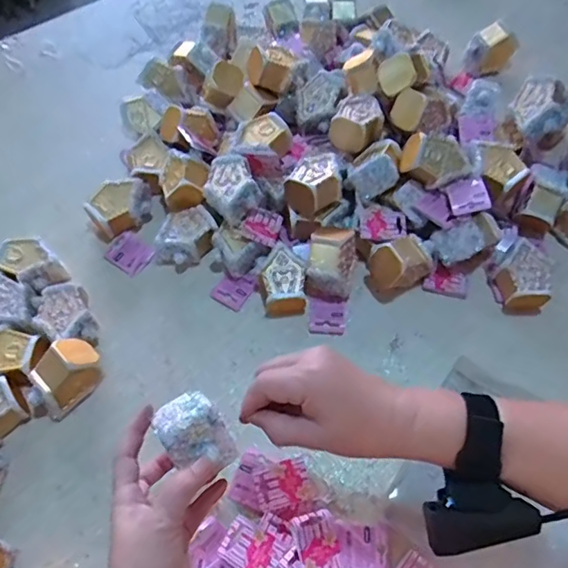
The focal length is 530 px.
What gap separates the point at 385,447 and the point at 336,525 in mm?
251

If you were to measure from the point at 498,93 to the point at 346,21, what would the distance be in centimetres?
27.7

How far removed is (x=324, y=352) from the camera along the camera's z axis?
0.37 meters

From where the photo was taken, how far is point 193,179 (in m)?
0.71

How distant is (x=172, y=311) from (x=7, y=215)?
0.31 metres

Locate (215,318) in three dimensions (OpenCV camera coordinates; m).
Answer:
(-0.088, 0.045, 0.681)

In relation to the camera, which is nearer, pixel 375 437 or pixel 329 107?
pixel 375 437

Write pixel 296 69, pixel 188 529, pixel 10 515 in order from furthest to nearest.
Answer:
pixel 296 69, pixel 10 515, pixel 188 529

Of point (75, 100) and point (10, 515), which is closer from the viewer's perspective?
point (10, 515)

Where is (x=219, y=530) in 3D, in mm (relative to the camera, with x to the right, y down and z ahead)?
(-68, 259, 558)

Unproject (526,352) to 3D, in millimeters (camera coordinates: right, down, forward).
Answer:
(298, 85, 657)

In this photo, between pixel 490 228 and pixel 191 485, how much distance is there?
51.2 cm

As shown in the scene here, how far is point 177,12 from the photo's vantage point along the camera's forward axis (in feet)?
3.21

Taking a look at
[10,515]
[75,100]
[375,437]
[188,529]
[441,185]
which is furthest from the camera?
[75,100]

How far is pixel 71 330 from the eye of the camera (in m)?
0.63

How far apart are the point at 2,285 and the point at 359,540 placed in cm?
51.7

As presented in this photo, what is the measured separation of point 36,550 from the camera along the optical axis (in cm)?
56.7

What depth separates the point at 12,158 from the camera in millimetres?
835

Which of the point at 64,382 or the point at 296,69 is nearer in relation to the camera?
the point at 64,382

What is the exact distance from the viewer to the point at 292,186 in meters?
0.68

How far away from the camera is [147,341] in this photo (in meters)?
0.67

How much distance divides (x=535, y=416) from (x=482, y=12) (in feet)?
3.05

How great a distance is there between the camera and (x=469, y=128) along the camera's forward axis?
0.77m
